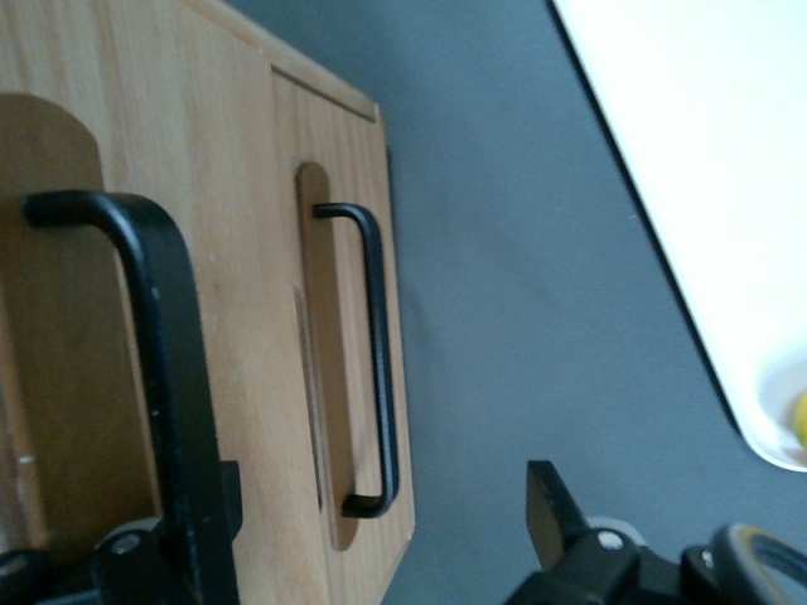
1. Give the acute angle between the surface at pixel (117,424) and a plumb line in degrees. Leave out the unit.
1
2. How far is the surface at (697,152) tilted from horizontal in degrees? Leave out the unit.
1
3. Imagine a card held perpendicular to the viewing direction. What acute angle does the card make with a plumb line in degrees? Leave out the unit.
68
